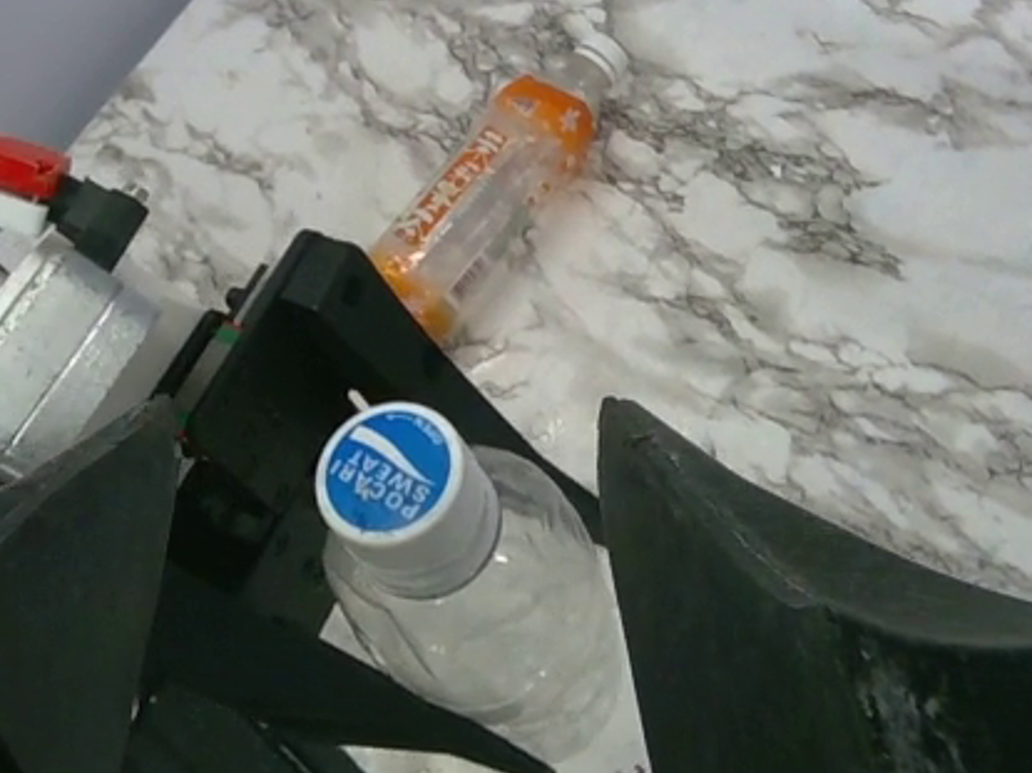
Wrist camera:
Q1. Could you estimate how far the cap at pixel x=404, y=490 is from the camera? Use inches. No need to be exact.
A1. 7 inches

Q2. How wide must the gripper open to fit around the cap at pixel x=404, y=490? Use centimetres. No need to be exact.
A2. 4 centimetres

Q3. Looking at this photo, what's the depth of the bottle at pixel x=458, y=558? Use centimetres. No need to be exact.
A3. 19 centimetres

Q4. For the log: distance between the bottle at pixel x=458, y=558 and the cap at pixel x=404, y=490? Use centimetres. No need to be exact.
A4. 2 centimetres

